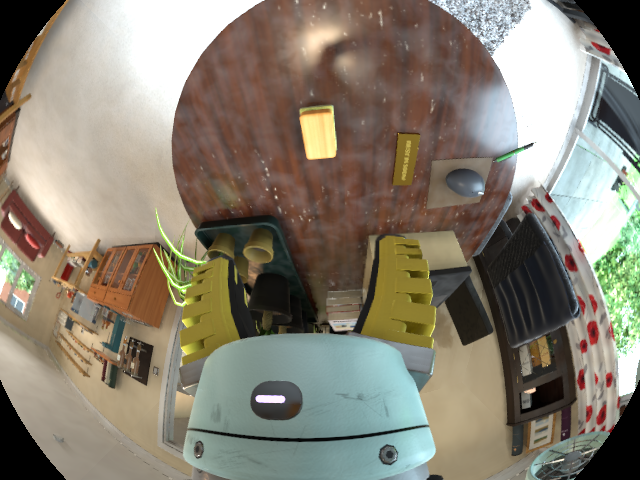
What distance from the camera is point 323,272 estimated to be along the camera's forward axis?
0.667 m

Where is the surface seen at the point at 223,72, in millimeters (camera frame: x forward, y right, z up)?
(219, -143, 248)

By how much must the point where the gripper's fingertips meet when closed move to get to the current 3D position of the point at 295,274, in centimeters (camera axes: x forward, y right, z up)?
(49.9, -6.4, -8.3)

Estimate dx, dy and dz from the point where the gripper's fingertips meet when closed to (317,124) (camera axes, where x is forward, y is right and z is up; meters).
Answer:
(0.146, 0.005, 0.180)

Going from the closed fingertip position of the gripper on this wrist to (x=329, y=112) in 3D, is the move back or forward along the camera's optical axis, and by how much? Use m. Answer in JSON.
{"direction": "forward", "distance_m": 0.135}

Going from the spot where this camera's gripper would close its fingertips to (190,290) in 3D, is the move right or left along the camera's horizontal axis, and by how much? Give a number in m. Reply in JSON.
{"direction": "left", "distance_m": 0.054}

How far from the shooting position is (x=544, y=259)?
467 mm

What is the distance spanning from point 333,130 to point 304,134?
42mm

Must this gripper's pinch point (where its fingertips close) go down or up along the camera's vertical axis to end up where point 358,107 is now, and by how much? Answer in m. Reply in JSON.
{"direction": "up", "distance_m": 0.221}

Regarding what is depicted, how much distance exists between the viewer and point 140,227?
162.4cm

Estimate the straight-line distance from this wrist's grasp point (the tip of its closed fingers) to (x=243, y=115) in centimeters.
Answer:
29.7

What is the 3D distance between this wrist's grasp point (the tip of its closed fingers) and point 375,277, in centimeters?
4.4

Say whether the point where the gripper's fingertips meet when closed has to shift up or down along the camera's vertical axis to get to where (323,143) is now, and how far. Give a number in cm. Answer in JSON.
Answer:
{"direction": "up", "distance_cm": 16.1}

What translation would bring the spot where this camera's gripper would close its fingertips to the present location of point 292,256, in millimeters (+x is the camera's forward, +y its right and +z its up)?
(467, -69, -26)

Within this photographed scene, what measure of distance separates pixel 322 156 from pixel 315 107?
77mm

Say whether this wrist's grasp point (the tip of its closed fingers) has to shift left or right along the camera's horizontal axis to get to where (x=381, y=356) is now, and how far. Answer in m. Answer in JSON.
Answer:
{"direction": "right", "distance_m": 0.022}

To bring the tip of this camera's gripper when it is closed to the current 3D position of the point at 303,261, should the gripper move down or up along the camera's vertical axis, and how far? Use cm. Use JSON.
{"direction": "down", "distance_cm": 4.4}

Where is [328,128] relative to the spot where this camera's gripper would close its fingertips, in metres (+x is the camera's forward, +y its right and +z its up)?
(0.151, 0.020, 0.176)

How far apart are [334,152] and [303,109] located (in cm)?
8.2

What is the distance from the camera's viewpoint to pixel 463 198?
39.8 cm
